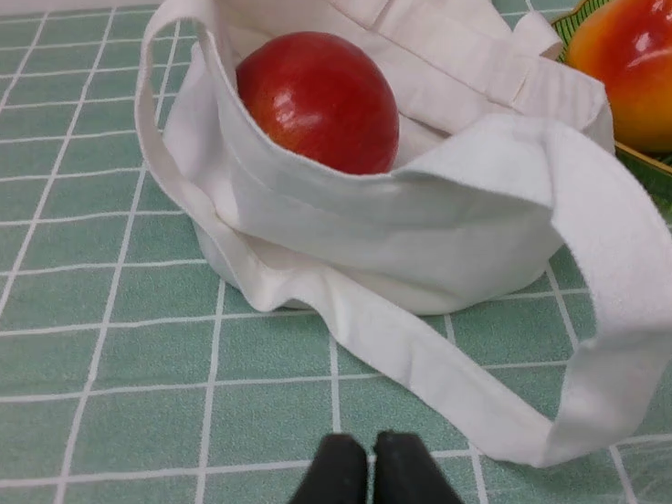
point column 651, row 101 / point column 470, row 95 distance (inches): 3
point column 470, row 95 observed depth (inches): 16
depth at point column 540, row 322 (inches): 13
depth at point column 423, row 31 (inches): 17
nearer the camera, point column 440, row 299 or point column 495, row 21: point column 440, row 299
